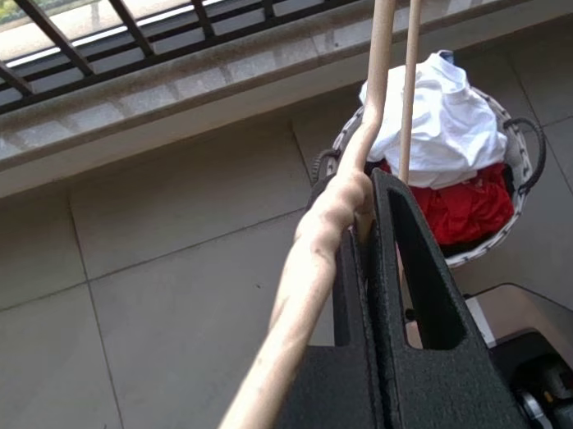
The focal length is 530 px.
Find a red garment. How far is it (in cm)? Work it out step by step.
Location: (470, 207)
Opposite edges: (459, 183), (476, 244)
Span in pixels = sqrt((476 - 459)^2 + (244 - 183)^2) = 63 px
Physical span: about 12.1 cm
Depth = focal length * physical span / span in pixels = 530 * 12.1 / 63 = 101.8 cm
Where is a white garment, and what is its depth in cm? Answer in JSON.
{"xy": [442, 121], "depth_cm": 92.9}
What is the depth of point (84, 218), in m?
1.400
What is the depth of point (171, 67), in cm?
119.5
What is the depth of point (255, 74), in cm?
118.7
